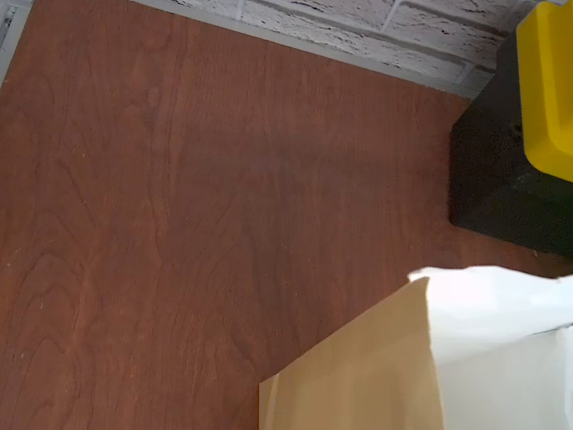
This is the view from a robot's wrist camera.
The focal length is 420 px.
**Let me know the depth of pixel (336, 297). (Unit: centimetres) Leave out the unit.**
43.4

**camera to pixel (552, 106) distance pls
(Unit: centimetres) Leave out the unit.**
39.4

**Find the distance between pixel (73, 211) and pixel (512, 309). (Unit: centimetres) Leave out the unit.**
37.4

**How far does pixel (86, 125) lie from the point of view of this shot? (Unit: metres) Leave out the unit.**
0.446

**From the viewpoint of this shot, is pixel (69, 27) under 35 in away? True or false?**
true

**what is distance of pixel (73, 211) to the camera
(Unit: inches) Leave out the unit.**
15.8

